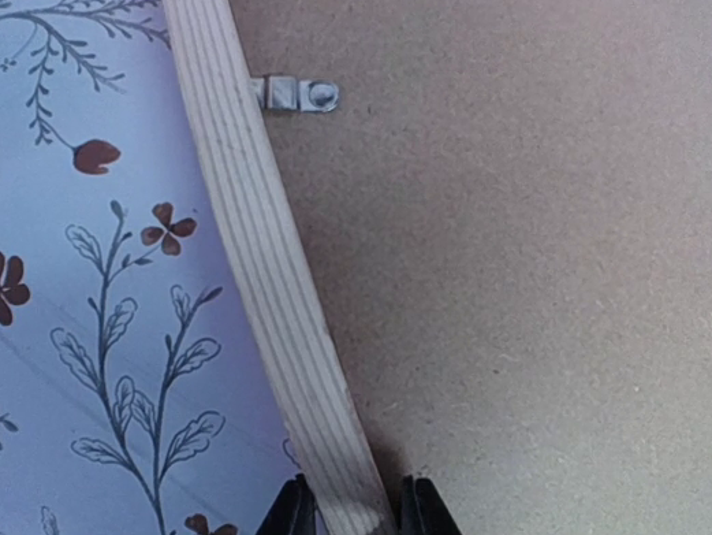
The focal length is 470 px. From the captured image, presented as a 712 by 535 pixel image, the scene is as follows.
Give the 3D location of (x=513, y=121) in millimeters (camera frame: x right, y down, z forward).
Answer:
(40, -37, 109)

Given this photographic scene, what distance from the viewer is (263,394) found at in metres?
0.103

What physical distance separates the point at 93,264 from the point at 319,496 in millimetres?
71

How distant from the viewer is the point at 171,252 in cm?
10.1

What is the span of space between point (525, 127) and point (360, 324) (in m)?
0.064

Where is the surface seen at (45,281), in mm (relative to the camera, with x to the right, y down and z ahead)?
(-73, 3, 93)

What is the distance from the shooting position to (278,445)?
0.103 metres

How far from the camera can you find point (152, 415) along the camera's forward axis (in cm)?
9.7

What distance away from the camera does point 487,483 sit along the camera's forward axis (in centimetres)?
10.5

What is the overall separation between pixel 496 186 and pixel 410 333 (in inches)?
1.60

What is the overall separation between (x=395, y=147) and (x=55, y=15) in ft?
0.327

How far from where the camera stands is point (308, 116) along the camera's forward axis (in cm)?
10.2

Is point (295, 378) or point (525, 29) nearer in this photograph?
point (295, 378)

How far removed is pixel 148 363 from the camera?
0.098 m

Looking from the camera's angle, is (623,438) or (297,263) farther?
(623,438)

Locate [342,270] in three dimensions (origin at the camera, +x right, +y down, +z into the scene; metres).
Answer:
(-0.003, 0.001, 0.102)

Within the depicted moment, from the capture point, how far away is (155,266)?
0.327ft

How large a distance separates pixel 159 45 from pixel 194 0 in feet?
0.067

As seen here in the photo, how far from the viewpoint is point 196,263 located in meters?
0.102

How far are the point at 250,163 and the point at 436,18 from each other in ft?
0.211

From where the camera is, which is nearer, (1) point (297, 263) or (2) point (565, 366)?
(1) point (297, 263)
